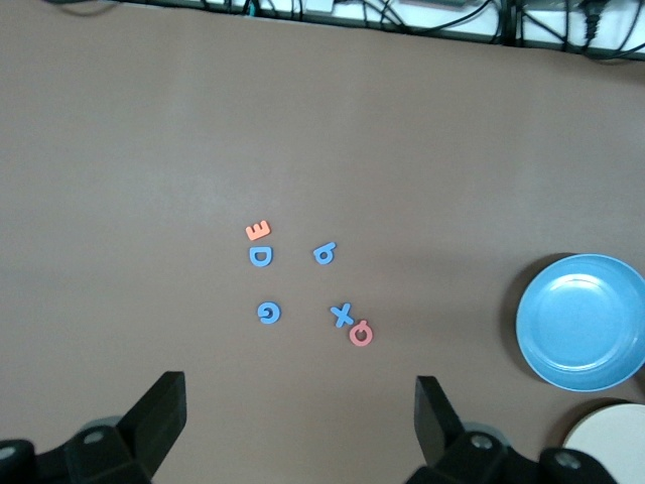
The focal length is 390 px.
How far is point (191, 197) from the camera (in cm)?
57.5
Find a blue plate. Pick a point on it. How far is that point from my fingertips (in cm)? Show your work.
Where the fingertips would meet: pixel (301, 394), depth ≈ 16.4 cm
Blue plate: pixel (581, 312), depth ≈ 56.6 cm
Forward = object depth - fingertip depth = 56.6 - 16.4 = 40.2 cm
Right of the fingertips ≈ 38.4 cm
Down from the fingertips ≈ 3.4 cm
Distance = √(forward² + right² + down²) = √(40.2² + 38.4² + 3.4²) = 55.7 cm
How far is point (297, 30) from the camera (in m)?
0.561
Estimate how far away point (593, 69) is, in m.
0.555
